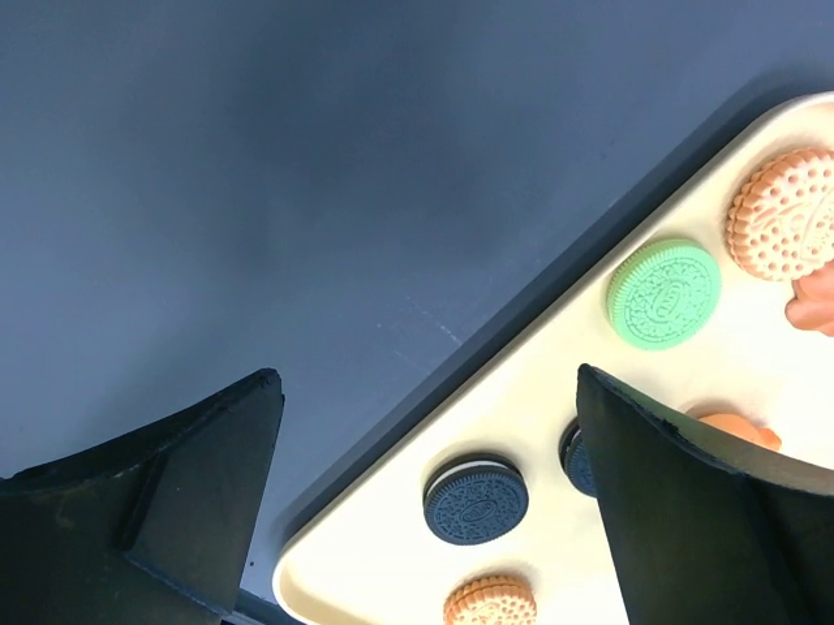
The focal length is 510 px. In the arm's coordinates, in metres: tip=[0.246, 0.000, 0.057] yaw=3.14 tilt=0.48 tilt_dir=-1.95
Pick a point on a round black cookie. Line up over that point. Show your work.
Round black cookie: at (476, 500)
Spot straight below the gripper: (405, 315)
Gap right in the image ~ 0.026 m
Gap up in the image ~ -0.084 m
Image right, in the arm's axes = (cos(yaw), sin(yaw)) = (cos(3.14), sin(3.14)) = (-1.000, 0.002)
Image up, in the arm's axes = (-sin(yaw), cos(yaw)) = (-0.002, -1.000)
Move = gap right * image right + gap up * image up = 0.026 * (-1.000, 0.002) + (-0.084) * (-0.002, -1.000) = (-0.026, 0.084) m
Target = tip + move = (0.246, 0.000) + (-0.026, 0.084) = (0.220, 0.084) m
Length of the move = sqrt((-0.026)**2 + 0.084**2) = 0.088 m
Lined up already (within 0.02 m)? 0.088 >= 0.02, so no
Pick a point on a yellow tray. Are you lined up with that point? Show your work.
Yellow tray: at (366, 565)
Spot straight below the gripper: (405, 315)
Gap right in the image ~ -0.023 m
Gap up in the image ~ -0.130 m
Image right, in the arm's axes = (cos(yaw), sin(yaw)) = (cos(3.14), sin(3.14)) = (-1.000, 0.002)
Image up, in the arm's axes = (-sin(yaw), cos(yaw)) = (-0.002, -1.000)
Move = gap right * image right + gap up * image up = -0.023 * (-1.000, 0.002) + (-0.130) * (-0.002, -1.000) = (0.023, 0.130) m
Target = tip + move = (0.246, 0.000) + (0.023, 0.130) = (0.269, 0.130) m
Length of the move = sqrt(0.023**2 + 0.130**2) = 0.132 m
Lined up (within 0.02 m)? 0.132 >= 0.02, so no
